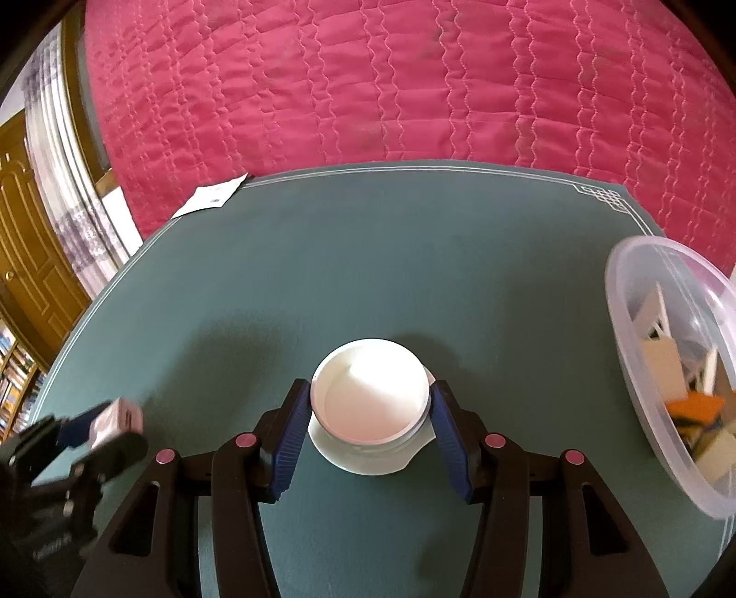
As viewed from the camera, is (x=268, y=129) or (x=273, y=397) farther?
(x=268, y=129)

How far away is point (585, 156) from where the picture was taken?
281mm

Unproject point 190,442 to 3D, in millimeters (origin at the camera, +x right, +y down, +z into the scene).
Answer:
(-105, 77, 129)

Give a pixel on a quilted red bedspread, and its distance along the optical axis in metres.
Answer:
(391, 92), 0.314 metres

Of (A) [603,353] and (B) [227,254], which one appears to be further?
(B) [227,254]

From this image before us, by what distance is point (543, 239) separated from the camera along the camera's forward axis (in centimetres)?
20.5

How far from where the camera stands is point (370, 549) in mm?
86

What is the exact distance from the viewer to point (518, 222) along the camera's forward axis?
226 mm

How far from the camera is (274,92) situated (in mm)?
338

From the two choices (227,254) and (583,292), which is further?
(227,254)

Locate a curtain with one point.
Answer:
(60, 183)

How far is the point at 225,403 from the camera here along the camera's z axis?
14.6cm

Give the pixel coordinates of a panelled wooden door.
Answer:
[27, 257]

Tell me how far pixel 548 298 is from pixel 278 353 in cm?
17.9

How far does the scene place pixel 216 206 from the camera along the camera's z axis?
385mm

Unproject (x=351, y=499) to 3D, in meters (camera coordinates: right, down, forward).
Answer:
(-0.007, 0.082, 0.104)

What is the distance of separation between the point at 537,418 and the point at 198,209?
52.0 cm

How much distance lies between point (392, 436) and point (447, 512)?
4.4 cm

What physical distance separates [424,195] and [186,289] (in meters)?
0.26

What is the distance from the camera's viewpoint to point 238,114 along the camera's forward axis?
371mm
